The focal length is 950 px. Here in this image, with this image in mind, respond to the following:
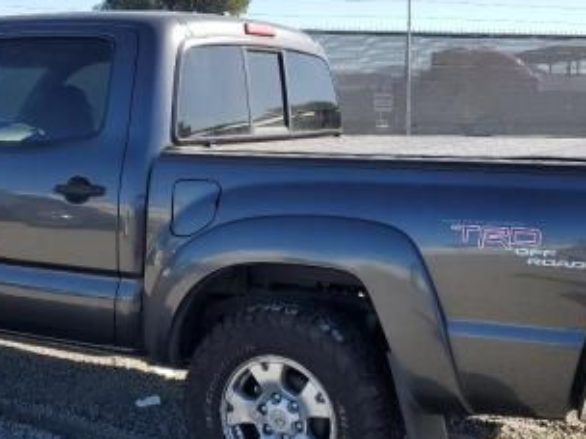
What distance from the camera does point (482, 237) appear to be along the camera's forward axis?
124 inches

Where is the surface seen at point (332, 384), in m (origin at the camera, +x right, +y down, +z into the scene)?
(0.14, 0.60, 3.45)

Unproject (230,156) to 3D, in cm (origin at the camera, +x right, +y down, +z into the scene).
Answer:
(-24, -24, 367)

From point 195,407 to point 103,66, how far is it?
5.01 feet

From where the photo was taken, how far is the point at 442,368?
3.29m

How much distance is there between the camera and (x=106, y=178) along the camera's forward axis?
388cm

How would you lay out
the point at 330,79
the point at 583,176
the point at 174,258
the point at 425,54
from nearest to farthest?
the point at 583,176 < the point at 174,258 < the point at 330,79 < the point at 425,54

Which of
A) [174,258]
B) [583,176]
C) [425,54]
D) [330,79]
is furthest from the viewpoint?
[425,54]

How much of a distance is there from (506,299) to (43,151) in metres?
2.09

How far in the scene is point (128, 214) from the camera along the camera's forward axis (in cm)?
384

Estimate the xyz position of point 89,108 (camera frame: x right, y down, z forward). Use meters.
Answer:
(-0.88, -0.48, 4.08)

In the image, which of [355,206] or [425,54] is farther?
[425,54]

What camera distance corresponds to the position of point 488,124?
1275 centimetres

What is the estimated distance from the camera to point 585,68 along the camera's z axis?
510 inches

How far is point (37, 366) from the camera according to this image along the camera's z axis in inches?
219

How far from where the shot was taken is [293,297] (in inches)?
145

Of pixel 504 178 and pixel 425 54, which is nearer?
pixel 504 178

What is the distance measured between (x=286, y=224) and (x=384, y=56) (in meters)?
9.59

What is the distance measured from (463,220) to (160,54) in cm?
154

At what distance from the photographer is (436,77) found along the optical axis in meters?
12.8

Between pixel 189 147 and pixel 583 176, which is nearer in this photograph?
pixel 583 176

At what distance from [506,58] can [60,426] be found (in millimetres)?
9516

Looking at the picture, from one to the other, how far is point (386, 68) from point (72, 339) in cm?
923
